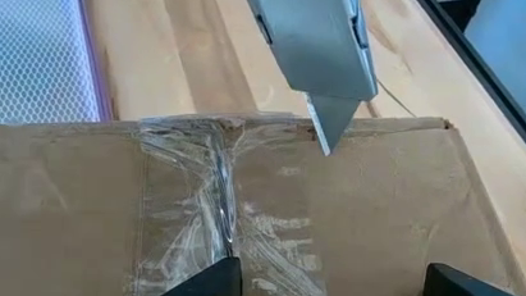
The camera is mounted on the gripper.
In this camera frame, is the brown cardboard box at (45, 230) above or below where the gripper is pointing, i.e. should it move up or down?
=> up
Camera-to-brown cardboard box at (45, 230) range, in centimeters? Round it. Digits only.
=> 11
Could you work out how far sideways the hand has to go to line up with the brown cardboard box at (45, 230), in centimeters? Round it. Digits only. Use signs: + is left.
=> +8
